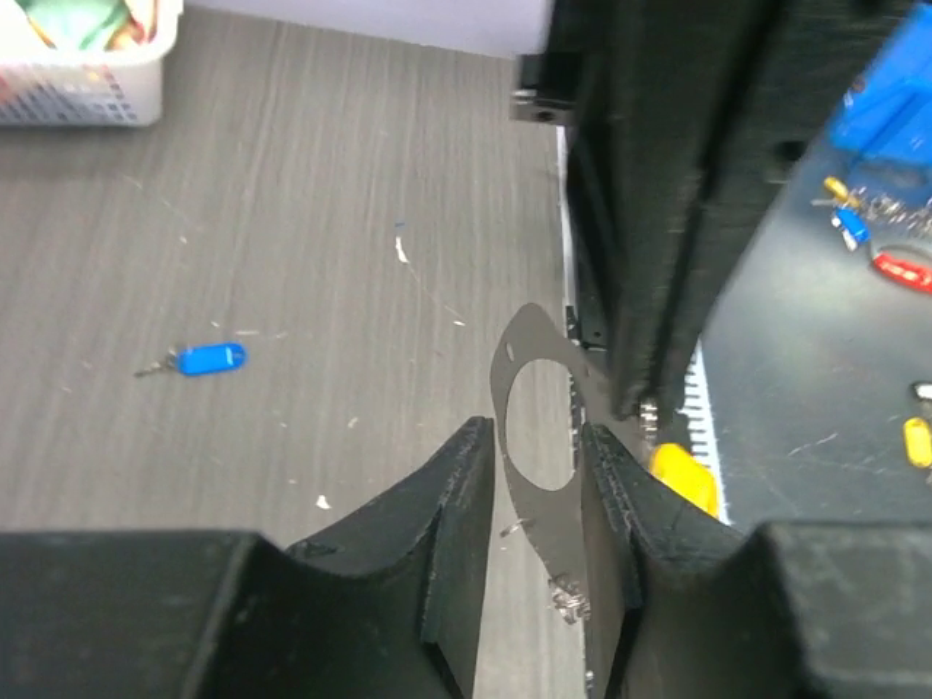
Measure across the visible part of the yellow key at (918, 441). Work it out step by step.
True size ≈ 4.7 cm
Opposite edges: (915, 419), (923, 468)
Size in the image = sqrt((923 - 915)^2 + (468 - 419)^2) = 50 px
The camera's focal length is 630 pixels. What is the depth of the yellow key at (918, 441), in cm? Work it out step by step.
Distance from the camera = focal length * true size / size in the image = 630 * 4.7 / 50 = 59.2 cm
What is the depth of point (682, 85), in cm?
12.0
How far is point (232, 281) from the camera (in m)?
0.520
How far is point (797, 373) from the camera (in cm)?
60.4
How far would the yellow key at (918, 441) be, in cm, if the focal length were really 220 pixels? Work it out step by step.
Distance from the camera = focal length * true size / size in the image = 220 * 4.7 / 50 = 20.7 cm
